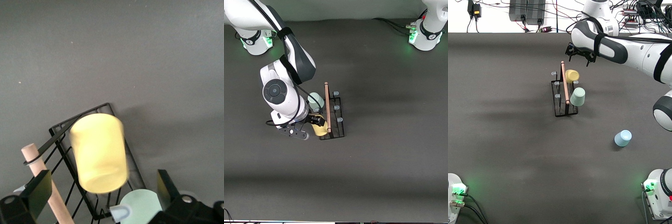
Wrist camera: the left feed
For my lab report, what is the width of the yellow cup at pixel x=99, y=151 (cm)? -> About 6.4 centimetres.
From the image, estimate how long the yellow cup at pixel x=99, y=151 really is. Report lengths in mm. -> Probably 101 millimetres.
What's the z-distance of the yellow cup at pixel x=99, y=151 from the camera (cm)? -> 21.4 centimetres or so.
